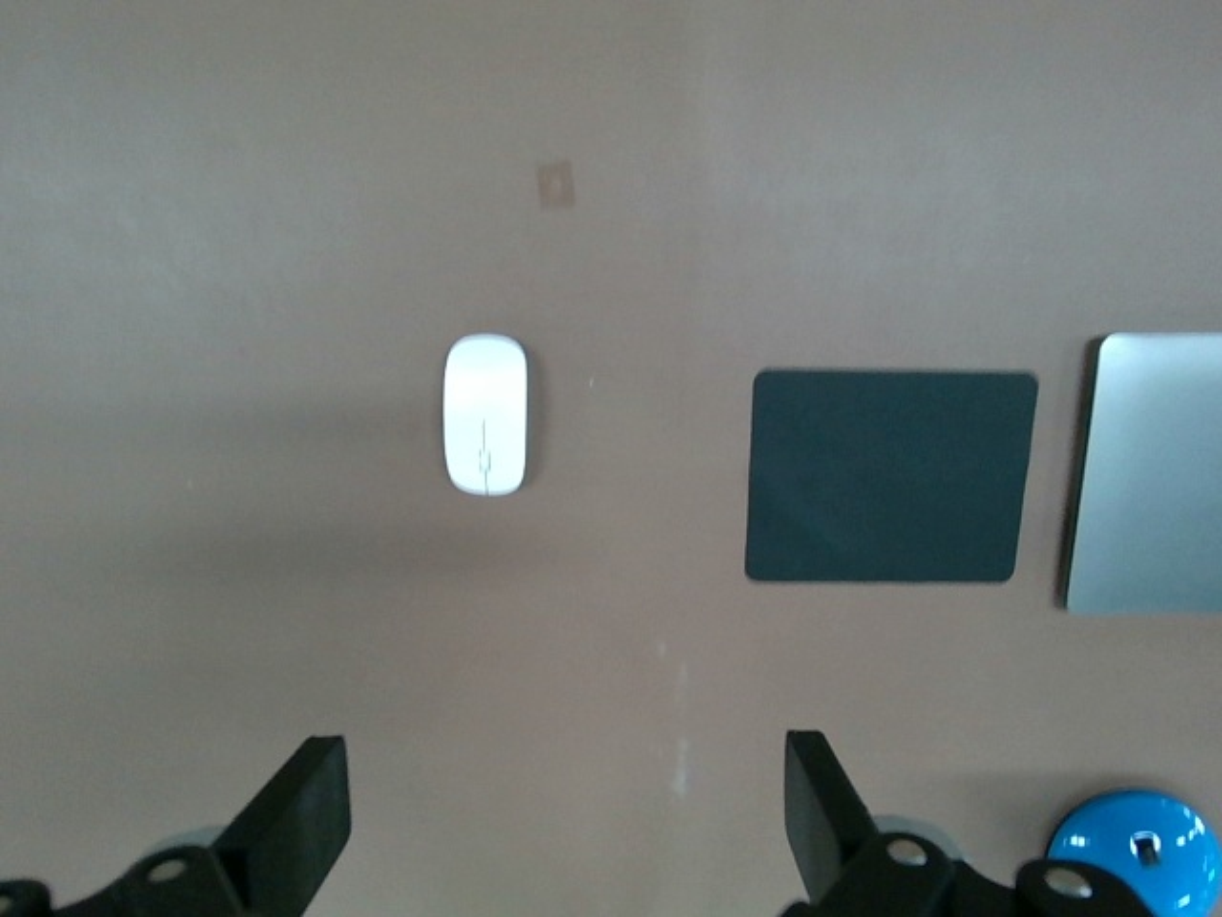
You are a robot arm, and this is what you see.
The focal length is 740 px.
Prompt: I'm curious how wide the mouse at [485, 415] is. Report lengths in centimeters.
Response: Around 5.9 cm across.

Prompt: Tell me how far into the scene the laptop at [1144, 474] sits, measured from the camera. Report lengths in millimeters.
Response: The depth is 540 mm.

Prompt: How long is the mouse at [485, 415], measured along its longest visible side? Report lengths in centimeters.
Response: Looks like 11.5 cm.

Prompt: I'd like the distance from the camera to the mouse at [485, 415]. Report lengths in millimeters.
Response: Somewhere near 521 mm.

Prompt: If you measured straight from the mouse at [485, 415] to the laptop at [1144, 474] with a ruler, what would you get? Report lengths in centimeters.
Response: Just about 48.3 cm.

